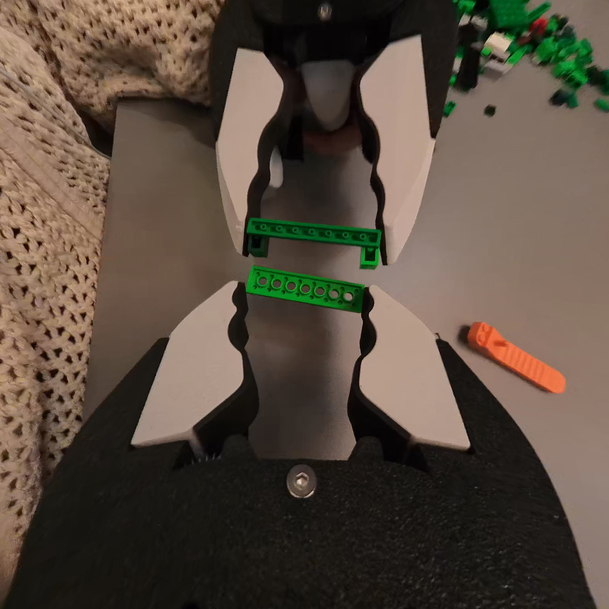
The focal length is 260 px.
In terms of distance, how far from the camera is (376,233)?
0.119 metres

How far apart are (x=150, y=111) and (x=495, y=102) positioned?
31.1 centimetres

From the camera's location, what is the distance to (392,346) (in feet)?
0.285

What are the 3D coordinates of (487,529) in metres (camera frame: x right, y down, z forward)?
(0.031, 0.038, 0.044)

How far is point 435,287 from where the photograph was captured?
190 millimetres

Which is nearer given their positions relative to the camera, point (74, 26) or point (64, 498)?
point (64, 498)

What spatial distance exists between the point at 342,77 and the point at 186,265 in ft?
0.465

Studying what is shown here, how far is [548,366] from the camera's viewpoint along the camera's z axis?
17.6cm

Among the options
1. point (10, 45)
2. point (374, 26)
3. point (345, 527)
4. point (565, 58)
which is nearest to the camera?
point (345, 527)

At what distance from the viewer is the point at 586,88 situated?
0.262 meters

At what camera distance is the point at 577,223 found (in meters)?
0.217

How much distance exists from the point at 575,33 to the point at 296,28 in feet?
1.284

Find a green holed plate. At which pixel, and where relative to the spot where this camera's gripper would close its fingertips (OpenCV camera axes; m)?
[304,292], offset (0.000, 0.003, -0.001)

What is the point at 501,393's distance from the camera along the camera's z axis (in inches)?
6.87

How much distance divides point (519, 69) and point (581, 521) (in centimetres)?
38.8

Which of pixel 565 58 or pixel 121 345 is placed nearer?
pixel 121 345

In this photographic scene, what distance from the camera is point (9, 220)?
0.126 m

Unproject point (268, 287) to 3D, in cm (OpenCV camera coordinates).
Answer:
(-2.0, -1.0, 14.3)
